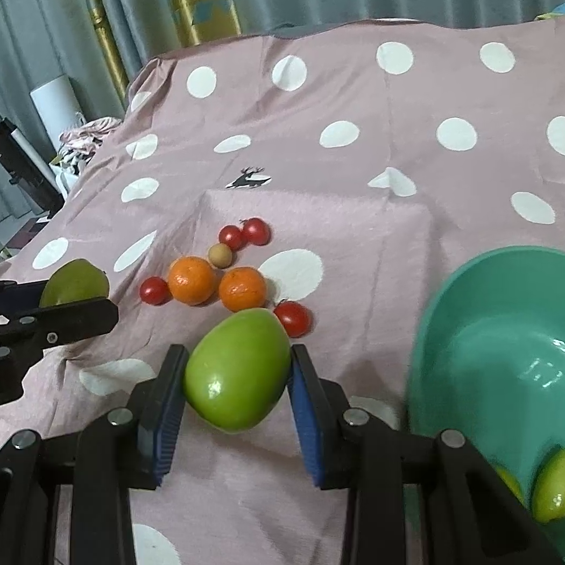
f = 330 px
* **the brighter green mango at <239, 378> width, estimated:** 39 millimeters
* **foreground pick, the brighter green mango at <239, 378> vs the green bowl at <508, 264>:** the brighter green mango
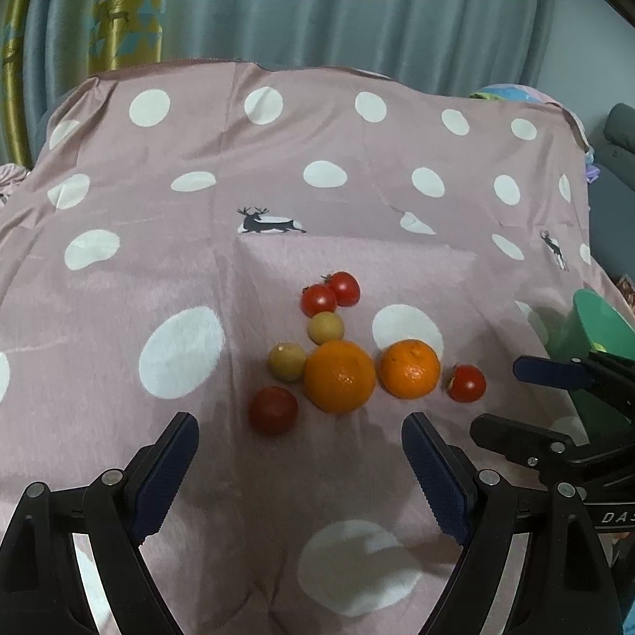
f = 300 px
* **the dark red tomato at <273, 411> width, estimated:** 30 millimeters
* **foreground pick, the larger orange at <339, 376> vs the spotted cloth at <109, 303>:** the larger orange
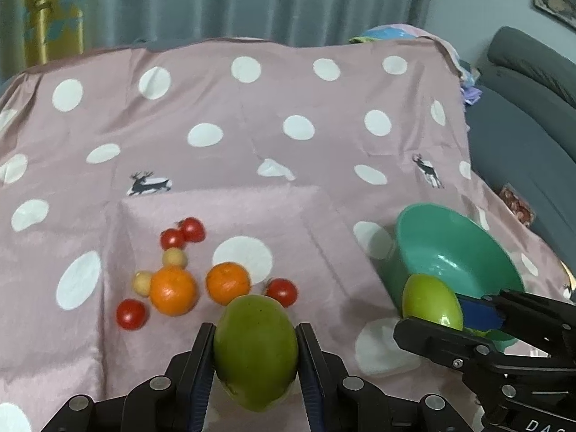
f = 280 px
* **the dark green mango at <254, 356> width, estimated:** 31 millimeters
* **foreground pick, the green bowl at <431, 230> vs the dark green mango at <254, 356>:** the dark green mango
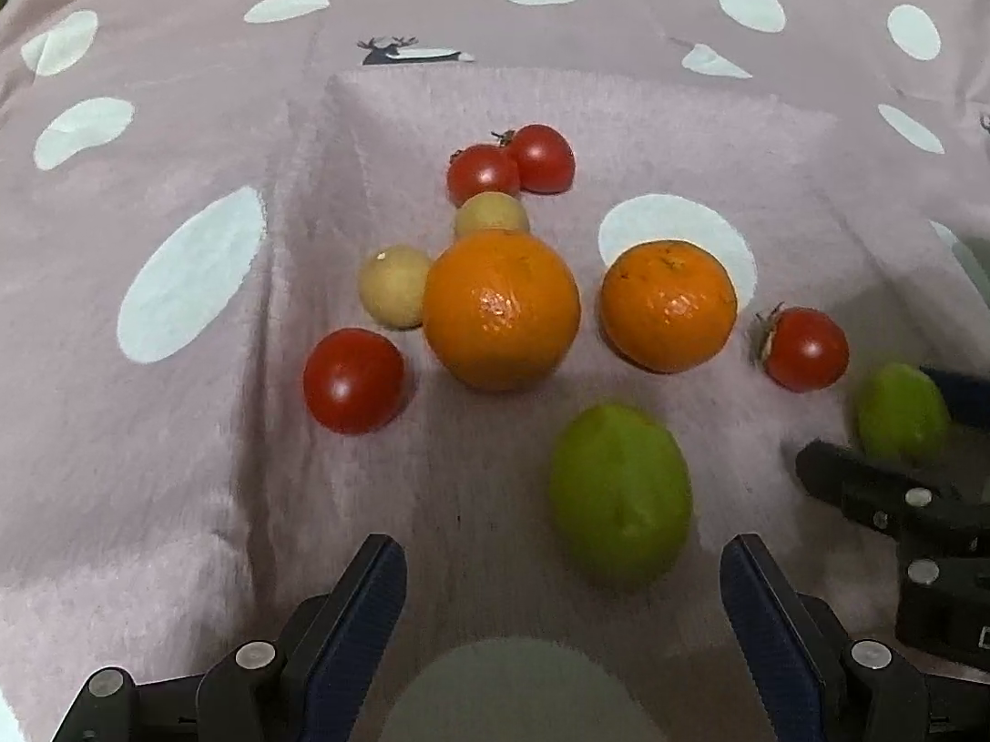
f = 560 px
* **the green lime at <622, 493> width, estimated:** 34 millimeters
